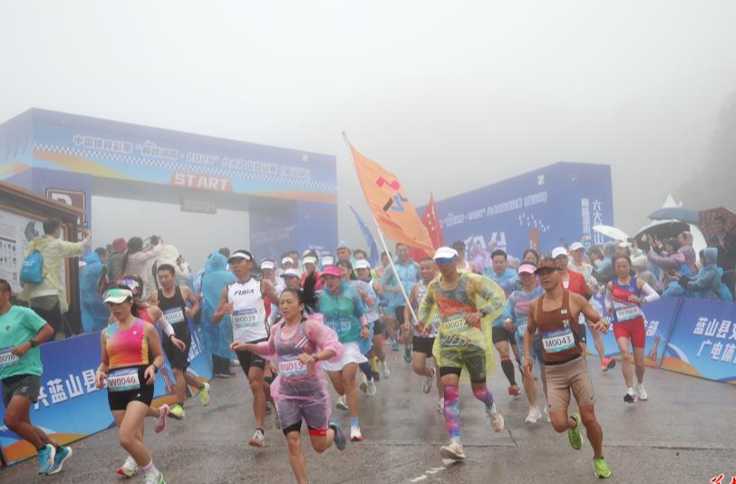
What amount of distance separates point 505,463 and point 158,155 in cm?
2109

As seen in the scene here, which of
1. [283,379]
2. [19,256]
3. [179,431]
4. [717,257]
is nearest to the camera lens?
[283,379]

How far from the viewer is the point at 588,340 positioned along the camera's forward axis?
13738mm

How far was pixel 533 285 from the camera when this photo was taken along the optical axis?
26.0ft

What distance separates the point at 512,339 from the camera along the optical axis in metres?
8.89

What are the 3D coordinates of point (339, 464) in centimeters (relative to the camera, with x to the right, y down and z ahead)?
(-26, 202, 594)

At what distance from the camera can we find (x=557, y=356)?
5492mm

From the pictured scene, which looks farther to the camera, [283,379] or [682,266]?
[682,266]

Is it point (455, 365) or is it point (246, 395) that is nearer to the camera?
point (455, 365)

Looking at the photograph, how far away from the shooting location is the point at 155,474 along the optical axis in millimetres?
5224

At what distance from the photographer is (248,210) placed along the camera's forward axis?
3016cm

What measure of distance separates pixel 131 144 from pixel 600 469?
70.1 feet

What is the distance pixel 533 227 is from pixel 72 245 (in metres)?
15.8

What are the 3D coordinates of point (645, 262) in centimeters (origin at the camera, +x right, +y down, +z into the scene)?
(645, 47, 1521)

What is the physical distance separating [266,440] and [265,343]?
6.33 ft

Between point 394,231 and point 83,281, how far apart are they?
5.84 meters

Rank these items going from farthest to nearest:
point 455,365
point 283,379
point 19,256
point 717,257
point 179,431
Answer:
point 717,257 → point 19,256 → point 179,431 → point 455,365 → point 283,379

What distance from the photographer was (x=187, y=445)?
6974 mm

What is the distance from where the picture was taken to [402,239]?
29.4ft

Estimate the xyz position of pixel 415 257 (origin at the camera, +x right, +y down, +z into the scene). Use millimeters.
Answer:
(930, 310, 12791)

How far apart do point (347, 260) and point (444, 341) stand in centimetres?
446

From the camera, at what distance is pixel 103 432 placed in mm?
7822

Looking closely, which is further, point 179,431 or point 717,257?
point 717,257
